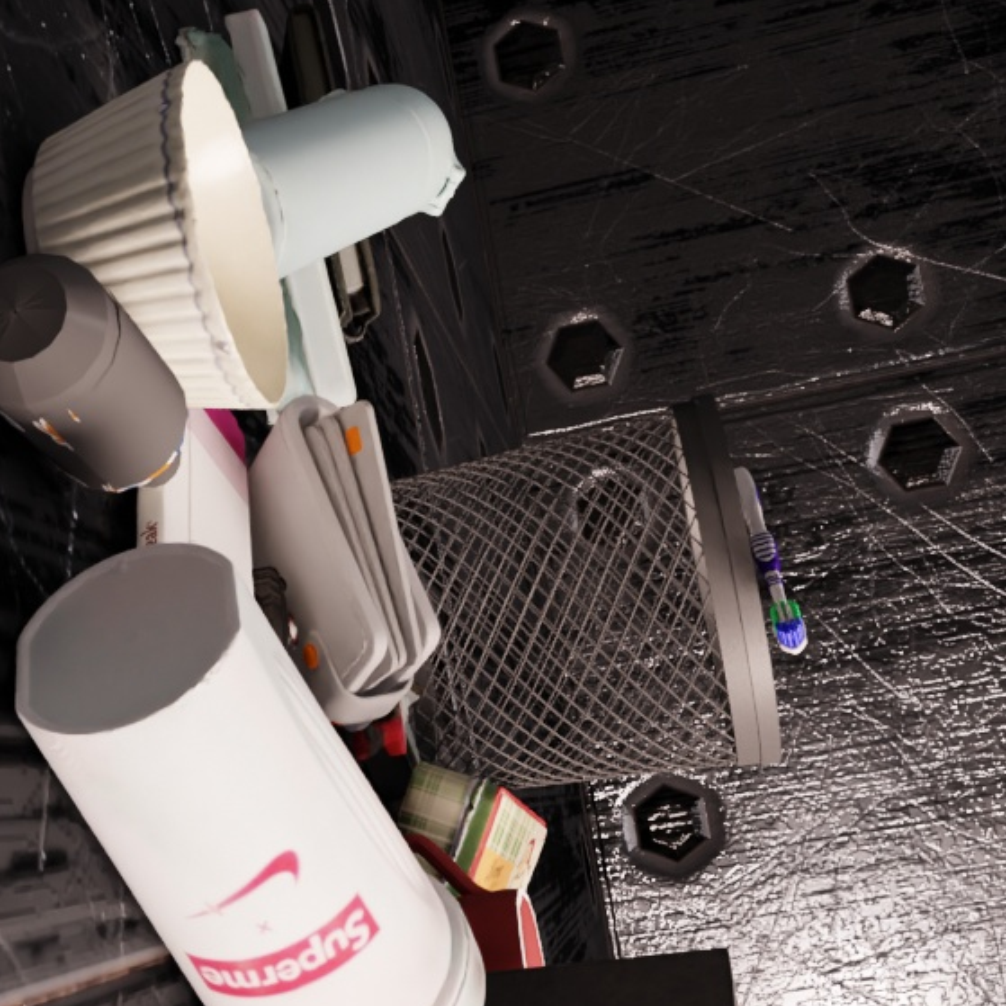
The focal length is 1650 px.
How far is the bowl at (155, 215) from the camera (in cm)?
55.7
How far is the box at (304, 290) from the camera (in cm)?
84.3
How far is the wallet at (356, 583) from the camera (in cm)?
64.2
